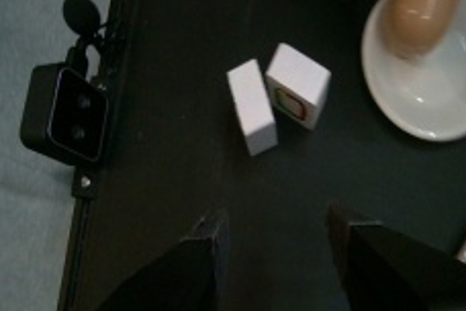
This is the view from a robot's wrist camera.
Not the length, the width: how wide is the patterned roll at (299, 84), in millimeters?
53 millimeters
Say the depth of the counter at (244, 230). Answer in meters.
0.284 meters
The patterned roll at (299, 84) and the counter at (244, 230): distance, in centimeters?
10.5 centimeters
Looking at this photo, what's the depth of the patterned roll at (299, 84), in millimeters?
269 millimeters
